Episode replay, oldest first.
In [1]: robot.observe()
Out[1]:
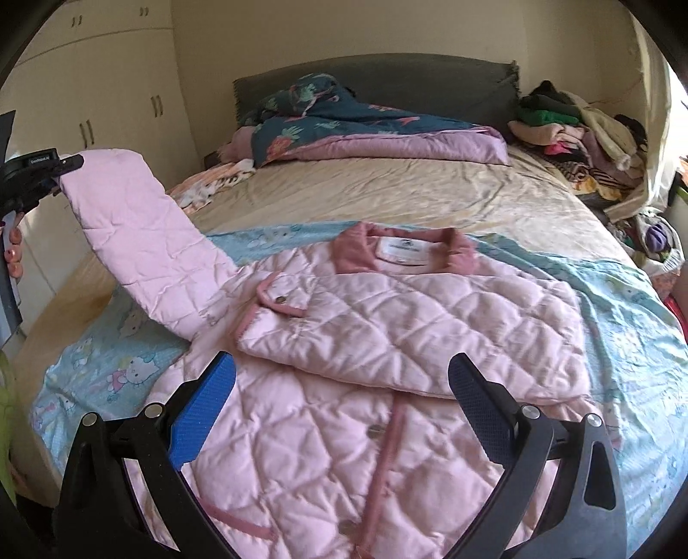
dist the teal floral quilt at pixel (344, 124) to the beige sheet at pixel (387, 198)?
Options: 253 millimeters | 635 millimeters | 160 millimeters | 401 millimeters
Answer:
635 millimeters
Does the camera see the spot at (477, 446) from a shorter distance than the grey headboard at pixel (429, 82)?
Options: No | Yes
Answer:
Yes
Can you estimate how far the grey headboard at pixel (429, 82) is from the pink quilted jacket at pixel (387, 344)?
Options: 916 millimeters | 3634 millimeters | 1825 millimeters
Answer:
1825 millimeters
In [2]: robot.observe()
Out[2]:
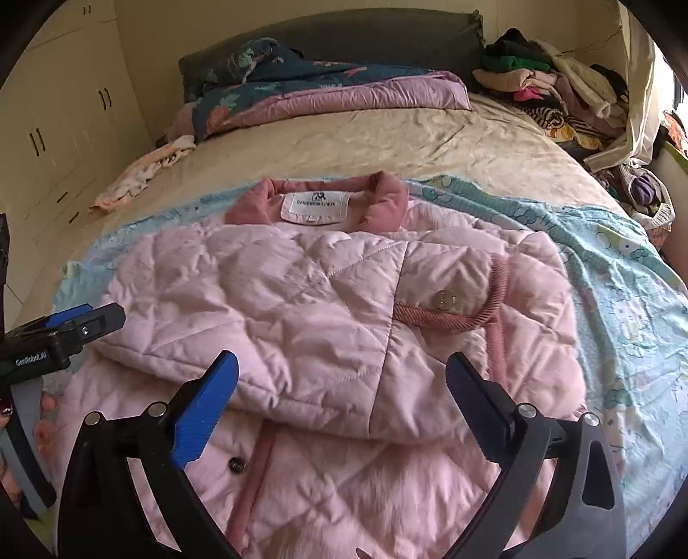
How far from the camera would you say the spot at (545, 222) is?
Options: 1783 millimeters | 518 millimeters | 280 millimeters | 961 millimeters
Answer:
280 millimeters
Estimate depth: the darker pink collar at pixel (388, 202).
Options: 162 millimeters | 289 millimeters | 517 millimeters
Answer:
289 millimeters
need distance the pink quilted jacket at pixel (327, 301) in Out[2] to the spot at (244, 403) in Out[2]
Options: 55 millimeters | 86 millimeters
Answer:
86 millimeters
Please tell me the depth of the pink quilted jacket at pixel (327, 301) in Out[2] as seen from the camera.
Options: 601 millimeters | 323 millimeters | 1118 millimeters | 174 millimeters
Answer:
174 millimeters
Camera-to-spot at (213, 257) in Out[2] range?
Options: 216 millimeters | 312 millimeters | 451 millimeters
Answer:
216 millimeters
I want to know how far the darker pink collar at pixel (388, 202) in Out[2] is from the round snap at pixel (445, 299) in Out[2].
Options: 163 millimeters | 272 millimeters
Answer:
163 millimeters
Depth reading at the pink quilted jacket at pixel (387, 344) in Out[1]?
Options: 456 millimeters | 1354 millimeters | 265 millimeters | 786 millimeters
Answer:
265 millimeters
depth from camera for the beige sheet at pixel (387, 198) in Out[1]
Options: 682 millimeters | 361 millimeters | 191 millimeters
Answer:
682 millimeters
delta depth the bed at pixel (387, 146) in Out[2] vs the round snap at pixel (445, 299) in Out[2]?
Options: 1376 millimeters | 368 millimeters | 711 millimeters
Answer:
368 millimeters
